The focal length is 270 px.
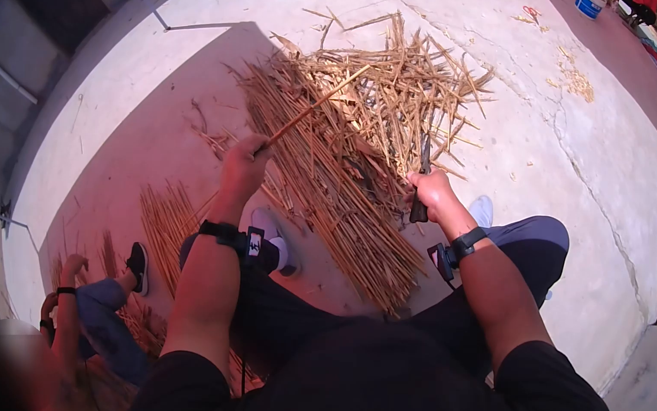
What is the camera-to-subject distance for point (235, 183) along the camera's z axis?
0.424 metres

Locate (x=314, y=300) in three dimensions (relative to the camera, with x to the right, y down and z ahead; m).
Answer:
(-0.050, 0.321, 0.858)

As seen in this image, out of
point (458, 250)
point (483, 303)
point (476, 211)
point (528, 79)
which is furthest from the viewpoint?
point (528, 79)

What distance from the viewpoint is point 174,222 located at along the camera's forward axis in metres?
1.007

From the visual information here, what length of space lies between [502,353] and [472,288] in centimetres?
12.9

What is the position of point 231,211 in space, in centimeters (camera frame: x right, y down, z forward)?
(-16.2, 1.3, 42.1)

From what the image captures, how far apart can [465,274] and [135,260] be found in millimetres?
1252

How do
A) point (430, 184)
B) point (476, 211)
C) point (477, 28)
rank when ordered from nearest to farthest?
point (430, 184), point (476, 211), point (477, 28)

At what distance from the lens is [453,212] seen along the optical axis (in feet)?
1.355

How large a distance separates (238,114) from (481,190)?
1.035 m

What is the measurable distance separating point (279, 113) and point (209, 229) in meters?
0.691

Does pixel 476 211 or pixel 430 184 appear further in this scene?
pixel 476 211

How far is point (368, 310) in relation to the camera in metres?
0.829

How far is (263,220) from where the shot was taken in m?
0.890

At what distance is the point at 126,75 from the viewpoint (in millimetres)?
1396

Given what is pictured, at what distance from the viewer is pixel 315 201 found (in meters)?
0.865

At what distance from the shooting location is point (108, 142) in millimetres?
1222

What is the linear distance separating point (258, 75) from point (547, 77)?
4.648ft

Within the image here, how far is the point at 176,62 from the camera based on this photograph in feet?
4.074

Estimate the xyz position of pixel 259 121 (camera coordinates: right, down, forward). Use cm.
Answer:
(-28.7, -33.5, 101.1)

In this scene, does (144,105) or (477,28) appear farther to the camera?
(144,105)

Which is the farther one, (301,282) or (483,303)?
(301,282)

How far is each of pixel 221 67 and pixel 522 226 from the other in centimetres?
138.0
